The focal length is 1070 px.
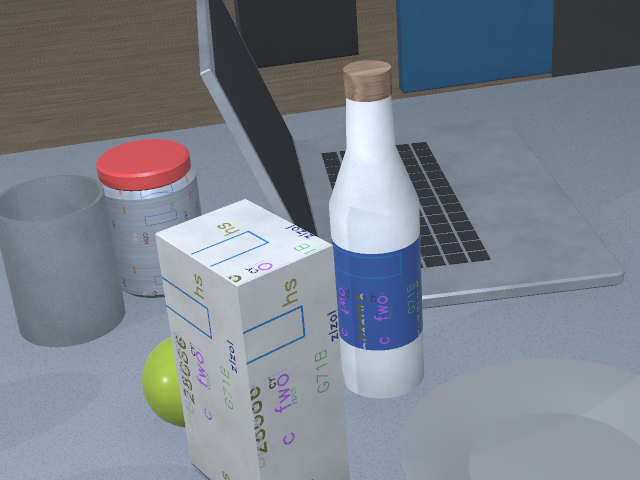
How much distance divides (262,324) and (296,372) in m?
0.04

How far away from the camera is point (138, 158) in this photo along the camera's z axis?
0.87 m

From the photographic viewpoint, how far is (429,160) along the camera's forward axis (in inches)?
42.34

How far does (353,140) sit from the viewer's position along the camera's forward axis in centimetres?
67.8

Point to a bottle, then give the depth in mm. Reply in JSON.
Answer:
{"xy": [376, 245], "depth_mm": 691}

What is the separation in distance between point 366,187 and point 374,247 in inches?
1.59

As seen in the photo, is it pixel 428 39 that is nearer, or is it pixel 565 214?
pixel 565 214

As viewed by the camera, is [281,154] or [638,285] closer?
[638,285]

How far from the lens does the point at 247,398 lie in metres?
0.59

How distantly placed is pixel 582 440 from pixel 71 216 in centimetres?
39.7

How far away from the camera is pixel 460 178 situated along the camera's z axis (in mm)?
1034

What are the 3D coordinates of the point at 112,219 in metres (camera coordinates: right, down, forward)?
(-0.168, -0.017, 0.863)

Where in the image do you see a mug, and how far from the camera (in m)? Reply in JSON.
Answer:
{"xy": [60, 260], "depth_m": 0.802}

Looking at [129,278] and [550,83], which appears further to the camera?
[550,83]

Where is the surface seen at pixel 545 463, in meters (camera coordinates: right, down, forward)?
(0.141, 0.140, 0.668)

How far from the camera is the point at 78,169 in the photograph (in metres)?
1.15

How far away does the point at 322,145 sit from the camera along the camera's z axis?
1.13 metres

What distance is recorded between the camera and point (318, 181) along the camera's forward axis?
3.449ft

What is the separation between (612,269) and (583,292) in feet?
0.10
